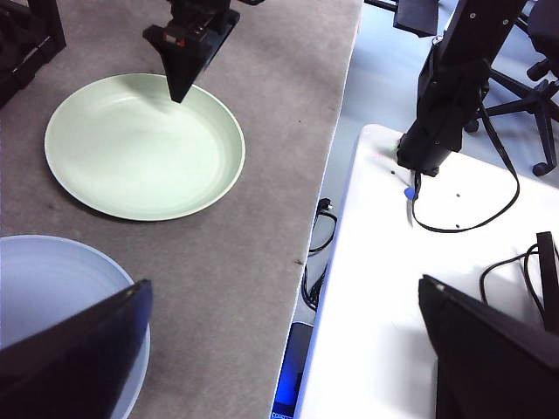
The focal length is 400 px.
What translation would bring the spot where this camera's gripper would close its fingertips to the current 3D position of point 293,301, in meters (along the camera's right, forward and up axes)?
(0.008, 0.263, -0.065)

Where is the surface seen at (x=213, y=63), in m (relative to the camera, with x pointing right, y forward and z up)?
(-0.100, 0.548, 0.203)

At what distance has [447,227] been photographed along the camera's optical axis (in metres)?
0.497

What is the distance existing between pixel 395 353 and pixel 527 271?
0.725 feet

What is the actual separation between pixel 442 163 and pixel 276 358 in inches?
13.94

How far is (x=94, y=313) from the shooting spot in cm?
10.3

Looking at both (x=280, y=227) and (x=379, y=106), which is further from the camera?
(x=379, y=106)

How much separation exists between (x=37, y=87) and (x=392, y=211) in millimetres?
441

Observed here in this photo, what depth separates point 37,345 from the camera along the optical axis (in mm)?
87

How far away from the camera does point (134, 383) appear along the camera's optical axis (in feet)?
1.017

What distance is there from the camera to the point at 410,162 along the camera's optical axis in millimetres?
519

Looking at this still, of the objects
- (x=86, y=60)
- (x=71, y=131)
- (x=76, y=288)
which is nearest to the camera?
(x=76, y=288)

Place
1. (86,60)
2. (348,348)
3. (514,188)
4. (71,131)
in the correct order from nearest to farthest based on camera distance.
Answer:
(348,348), (71,131), (86,60), (514,188)

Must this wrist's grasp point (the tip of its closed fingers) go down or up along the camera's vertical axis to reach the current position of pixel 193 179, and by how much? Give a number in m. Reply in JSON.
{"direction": "up", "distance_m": 0.061}

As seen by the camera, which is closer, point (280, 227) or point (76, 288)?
point (76, 288)

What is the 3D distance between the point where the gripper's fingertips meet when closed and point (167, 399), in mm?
252

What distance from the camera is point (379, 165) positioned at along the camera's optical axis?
523mm

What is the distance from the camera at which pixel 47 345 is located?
8.7cm

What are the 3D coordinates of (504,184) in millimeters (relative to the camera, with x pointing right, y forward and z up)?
(307, 561, 36)

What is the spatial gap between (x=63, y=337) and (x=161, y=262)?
30.2 cm

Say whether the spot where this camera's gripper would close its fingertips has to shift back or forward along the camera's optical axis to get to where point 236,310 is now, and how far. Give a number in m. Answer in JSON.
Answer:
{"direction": "forward", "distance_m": 0.245}

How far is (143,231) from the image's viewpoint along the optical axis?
39.6 centimetres

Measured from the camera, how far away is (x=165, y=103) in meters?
0.487

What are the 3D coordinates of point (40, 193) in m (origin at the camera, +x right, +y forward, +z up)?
(-0.241, 0.391, 0.017)

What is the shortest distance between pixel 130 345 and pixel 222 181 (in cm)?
33.8

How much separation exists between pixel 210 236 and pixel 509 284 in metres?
0.357
